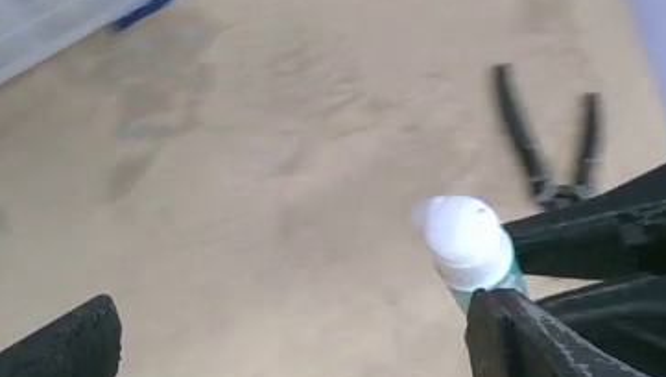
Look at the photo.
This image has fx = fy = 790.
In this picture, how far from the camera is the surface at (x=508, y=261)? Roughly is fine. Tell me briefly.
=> Approximately 0.19 m.
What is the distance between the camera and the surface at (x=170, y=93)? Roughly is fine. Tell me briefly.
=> Estimated at 0.40 m.
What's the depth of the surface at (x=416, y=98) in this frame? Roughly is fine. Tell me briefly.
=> About 0.52 m.
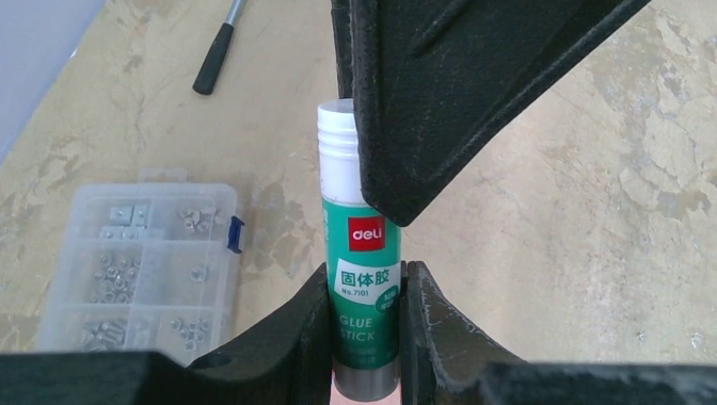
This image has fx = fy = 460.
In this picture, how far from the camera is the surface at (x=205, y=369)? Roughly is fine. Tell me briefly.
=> Approximately 0.07 m.
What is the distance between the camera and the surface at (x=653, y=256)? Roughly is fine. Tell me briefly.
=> Estimated at 0.37 m.
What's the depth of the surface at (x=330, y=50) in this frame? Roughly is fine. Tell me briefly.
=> About 0.48 m.
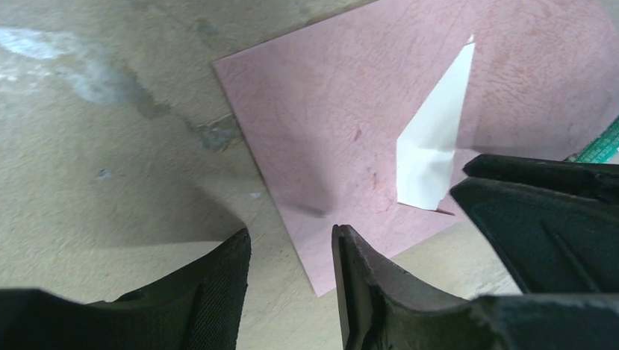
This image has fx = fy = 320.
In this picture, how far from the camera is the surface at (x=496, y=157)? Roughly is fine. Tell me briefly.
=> Approximately 0.15 m.
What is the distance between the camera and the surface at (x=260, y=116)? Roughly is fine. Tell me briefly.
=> Estimated at 0.11 m.
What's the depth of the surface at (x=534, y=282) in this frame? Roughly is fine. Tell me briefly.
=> About 0.13 m.
